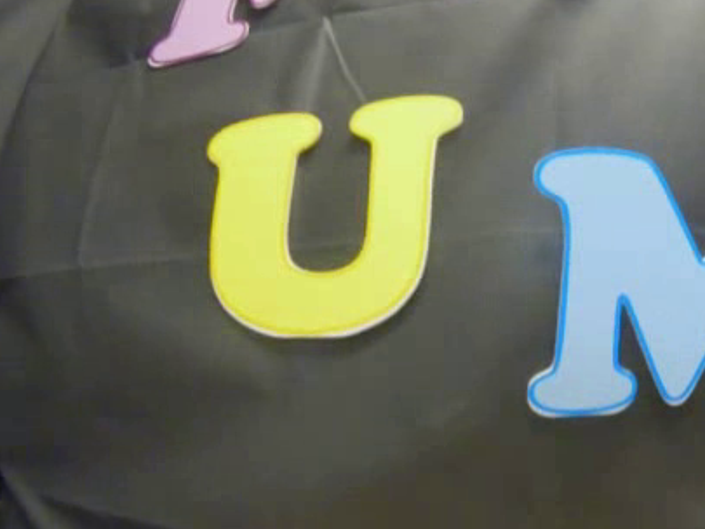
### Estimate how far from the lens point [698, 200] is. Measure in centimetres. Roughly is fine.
53 centimetres.

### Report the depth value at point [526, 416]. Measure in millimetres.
Maybe 541 millimetres.

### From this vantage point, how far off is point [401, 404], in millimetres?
586 millimetres, roughly.

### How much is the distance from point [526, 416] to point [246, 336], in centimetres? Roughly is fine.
roughly 34 centimetres

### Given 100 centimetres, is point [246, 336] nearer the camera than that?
Yep.

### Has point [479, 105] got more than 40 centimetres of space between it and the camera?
Yep.

